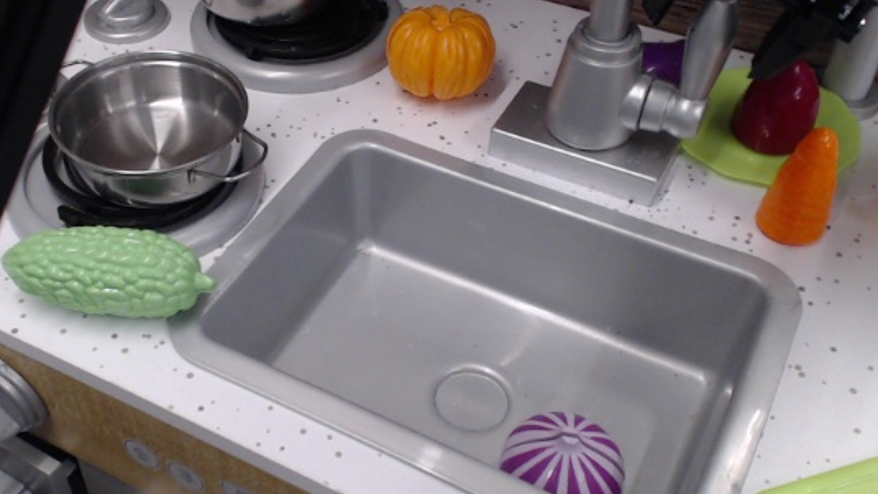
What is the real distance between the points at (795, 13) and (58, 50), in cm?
36.6
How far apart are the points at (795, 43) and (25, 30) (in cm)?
38.3
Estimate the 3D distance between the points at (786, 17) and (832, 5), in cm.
2.9
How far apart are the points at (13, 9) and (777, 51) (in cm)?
39.0
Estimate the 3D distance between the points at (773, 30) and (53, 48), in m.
0.400
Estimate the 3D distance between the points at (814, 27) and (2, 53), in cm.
38.0
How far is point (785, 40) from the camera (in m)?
0.444
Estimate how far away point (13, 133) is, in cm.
16.5
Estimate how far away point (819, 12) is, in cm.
42.5
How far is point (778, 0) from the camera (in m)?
0.441
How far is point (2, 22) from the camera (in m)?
0.153
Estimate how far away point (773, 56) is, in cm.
45.6
